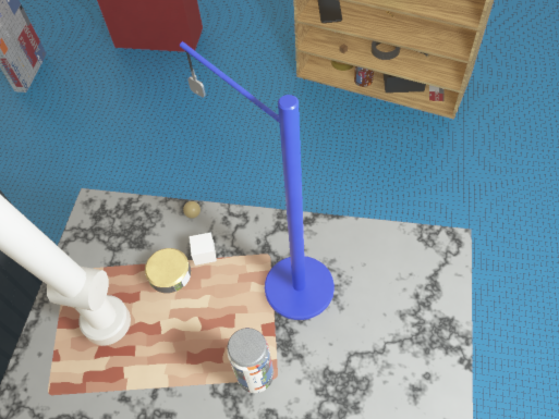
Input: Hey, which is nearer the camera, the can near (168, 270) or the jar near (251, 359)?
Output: the jar
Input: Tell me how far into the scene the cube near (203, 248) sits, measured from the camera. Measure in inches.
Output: 43.2 in
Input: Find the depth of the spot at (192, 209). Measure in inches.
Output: 45.8 in
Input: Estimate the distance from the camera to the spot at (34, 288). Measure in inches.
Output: 59.9 in
